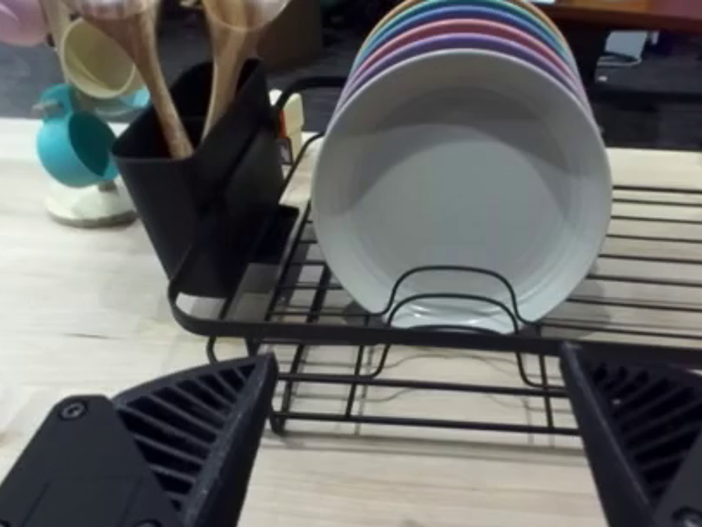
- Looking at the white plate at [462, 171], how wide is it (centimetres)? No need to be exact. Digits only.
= 17
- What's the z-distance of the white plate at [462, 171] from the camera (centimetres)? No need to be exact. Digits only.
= 38
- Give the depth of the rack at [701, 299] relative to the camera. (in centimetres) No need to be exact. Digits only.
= 45
